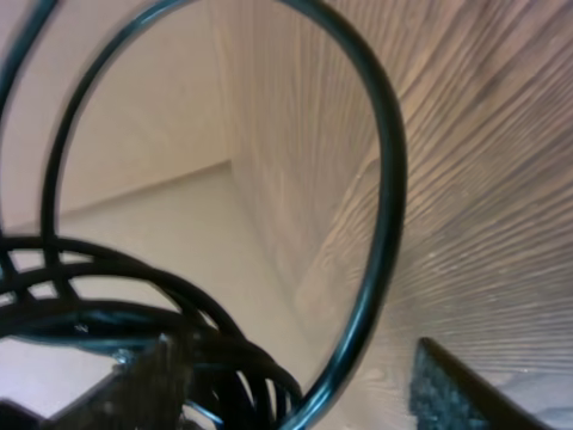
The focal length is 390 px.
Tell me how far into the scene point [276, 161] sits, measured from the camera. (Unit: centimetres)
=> About 54.9 centimetres.
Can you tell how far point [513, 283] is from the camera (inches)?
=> Looks like 7.3 inches.
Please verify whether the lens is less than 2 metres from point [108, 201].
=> Yes.
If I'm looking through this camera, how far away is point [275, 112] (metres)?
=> Roughly 0.457 metres from the viewpoint.
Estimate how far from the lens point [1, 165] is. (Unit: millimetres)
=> Looks like 688 millimetres.
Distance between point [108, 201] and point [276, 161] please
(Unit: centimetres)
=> About 57.3 centimetres.
